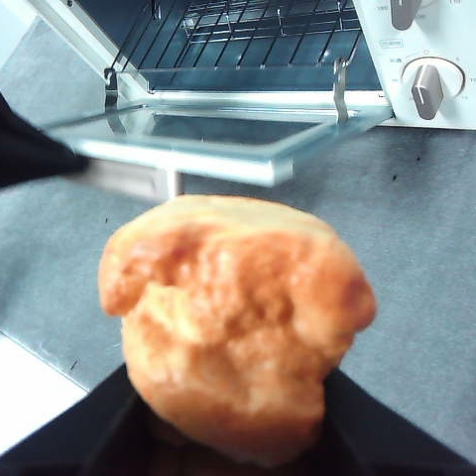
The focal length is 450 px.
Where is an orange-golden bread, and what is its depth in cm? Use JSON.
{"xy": [236, 317], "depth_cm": 7.3}
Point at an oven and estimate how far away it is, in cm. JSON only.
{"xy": [464, 41], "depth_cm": 24.5}
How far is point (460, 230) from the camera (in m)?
0.31
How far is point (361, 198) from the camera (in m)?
0.36
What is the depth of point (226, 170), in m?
0.27
